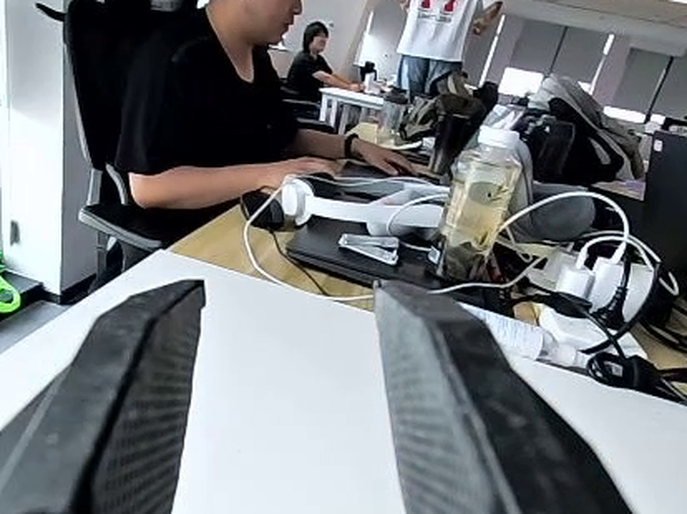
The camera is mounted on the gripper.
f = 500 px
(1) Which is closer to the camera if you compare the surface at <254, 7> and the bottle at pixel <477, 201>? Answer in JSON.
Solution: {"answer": "bottle at pixel <477, 201>"}
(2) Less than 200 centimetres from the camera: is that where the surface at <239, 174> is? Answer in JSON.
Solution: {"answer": true}
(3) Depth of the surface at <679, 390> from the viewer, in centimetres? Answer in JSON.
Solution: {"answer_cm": 52.1}
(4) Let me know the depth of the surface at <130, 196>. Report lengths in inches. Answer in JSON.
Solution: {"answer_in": 41.1}
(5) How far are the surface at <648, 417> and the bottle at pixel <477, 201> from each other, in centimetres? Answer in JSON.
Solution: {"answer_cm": 26.9}
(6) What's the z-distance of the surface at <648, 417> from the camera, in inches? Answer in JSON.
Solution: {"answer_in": 19.0}
